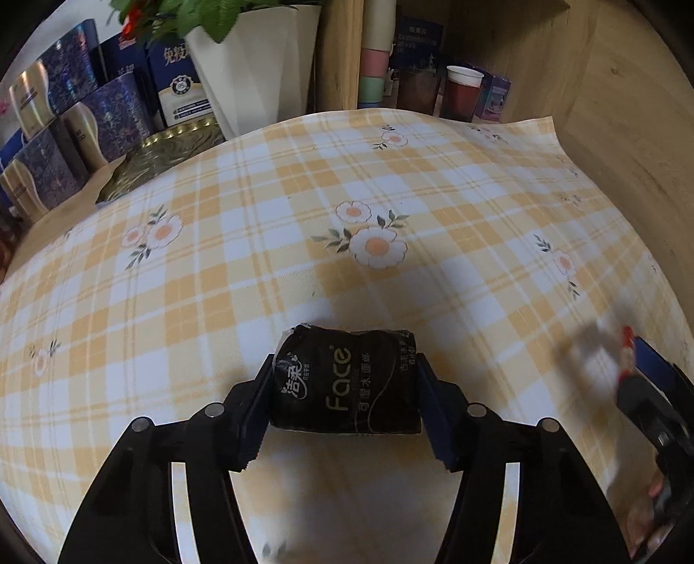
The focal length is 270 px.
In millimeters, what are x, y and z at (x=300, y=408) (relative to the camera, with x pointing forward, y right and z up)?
(97, -19, -50)

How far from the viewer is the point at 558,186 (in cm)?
27.9

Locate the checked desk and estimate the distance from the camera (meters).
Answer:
(303, 195), 0.212 meters

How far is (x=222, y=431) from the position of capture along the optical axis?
65 millimetres

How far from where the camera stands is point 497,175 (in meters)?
0.253

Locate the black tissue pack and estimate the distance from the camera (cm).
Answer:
(346, 383), 10.2 cm

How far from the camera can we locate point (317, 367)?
0.105 meters

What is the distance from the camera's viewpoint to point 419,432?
0.327ft

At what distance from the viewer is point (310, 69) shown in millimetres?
266

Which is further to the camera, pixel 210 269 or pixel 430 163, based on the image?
pixel 430 163

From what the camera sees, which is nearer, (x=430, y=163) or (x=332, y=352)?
(x=332, y=352)

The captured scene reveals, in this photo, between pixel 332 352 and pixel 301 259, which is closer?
pixel 332 352

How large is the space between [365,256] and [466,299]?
0.072 meters

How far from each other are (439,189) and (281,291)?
0.169 m

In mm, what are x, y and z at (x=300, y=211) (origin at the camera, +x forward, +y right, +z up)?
(200, -36, 54)

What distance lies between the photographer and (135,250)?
173 millimetres

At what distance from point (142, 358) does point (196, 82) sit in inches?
20.12

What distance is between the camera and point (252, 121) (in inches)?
10.95

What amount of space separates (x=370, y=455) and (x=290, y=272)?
0.116 m
